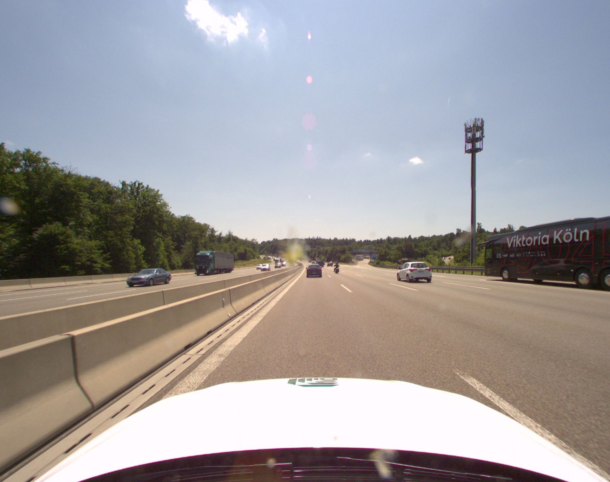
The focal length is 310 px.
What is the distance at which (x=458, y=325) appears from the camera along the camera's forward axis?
727 cm

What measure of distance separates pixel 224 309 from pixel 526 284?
61.8 feet

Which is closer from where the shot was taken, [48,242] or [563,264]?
[563,264]

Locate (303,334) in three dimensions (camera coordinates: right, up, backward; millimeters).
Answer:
(-33, -2046, -6648)

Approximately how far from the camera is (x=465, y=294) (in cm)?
1393

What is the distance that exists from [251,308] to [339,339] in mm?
5665

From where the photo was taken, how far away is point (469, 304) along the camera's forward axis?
10683mm

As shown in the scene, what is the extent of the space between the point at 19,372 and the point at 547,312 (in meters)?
11.3

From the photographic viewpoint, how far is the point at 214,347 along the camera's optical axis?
5.65m

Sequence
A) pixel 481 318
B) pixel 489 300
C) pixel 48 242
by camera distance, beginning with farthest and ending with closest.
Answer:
pixel 48 242 > pixel 489 300 > pixel 481 318

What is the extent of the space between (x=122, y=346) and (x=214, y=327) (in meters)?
3.22

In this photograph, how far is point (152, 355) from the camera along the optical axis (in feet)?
14.5

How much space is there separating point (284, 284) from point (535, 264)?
54.2 ft

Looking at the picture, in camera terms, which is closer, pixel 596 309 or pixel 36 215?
pixel 596 309

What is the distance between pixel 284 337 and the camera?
20.6ft

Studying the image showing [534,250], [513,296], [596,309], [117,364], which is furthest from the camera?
[534,250]

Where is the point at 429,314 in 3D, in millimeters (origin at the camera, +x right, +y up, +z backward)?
(3686, -2158, -8862)

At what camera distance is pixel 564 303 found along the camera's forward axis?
10.4m

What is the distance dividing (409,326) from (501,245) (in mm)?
18584

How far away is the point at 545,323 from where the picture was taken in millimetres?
7292

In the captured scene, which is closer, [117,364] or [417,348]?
[117,364]

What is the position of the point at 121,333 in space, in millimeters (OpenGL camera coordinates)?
(-2394, -1198, -3943)

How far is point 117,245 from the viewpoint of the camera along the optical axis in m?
65.0
